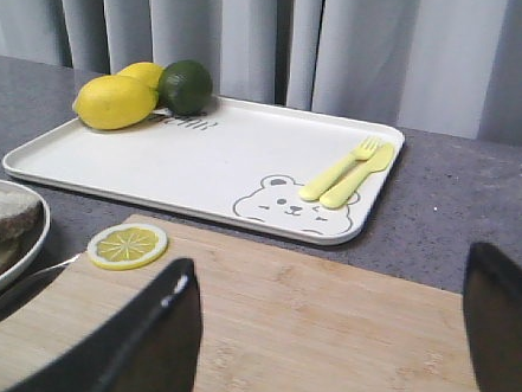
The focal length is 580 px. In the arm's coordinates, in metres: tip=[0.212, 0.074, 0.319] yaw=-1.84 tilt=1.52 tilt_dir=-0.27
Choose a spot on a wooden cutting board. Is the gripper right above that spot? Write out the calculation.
Wooden cutting board: at (317, 344)
Where the gripper would land: below the picture
Gap right in the picture ≈ -0.007 m
Gap up in the picture ≈ 0.198 m
Picture right, in the arm's axes = (cos(yaw), sin(yaw)) = (cos(-1.84), sin(-1.84)) = (-0.266, -0.964)
Picture up, in the arm's axes = (-sin(yaw), cos(yaw)) = (0.964, -0.266)
Move = gap right × picture right + gap up × picture up = -0.007 × (-0.266, -0.964) + 0.198 × (0.964, -0.266) = (0.193, -0.046) m
Target = tip + move = (0.212, 0.074) + (0.193, -0.046) = (0.405, 0.028) m
Length of the move = √(0.193² + (-0.046)²) = 0.198 m
Lined up (within 0.02 m)? 0.198 ≥ 0.02, so no
